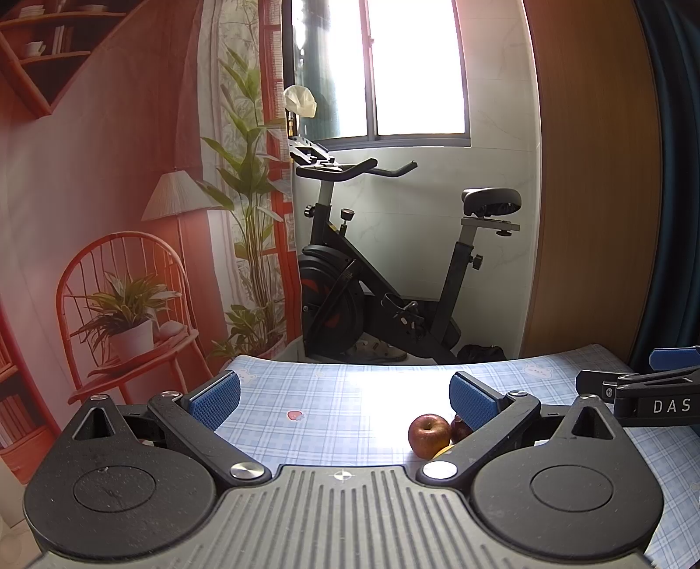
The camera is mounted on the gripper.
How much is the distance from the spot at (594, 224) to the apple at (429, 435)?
0.586 m
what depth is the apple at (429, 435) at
0.398 m
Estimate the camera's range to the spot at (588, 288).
0.609 m
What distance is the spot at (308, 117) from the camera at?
1.551 m
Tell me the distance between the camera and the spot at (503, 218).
1.058 m
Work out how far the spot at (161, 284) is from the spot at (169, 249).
0.099 m
